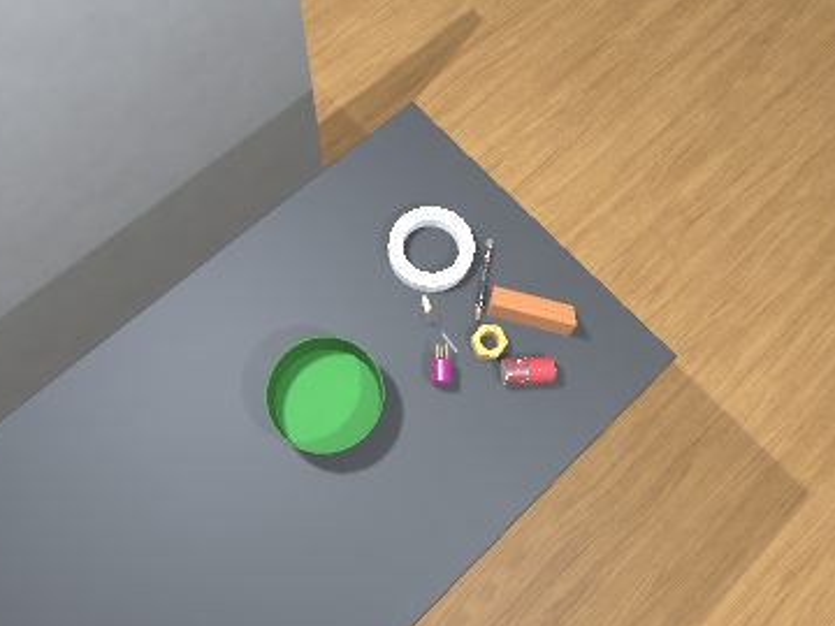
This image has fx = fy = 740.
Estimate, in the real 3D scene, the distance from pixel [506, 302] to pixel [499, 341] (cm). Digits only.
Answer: 5.0
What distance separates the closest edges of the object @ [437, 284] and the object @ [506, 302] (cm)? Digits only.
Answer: 3.9
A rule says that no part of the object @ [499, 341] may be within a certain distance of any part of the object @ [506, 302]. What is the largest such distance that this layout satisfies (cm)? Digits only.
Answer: 1.7
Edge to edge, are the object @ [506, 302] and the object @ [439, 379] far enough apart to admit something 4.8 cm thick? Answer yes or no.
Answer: yes
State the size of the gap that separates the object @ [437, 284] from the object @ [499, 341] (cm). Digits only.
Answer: 6.6
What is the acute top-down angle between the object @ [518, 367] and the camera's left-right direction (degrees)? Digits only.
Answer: 3
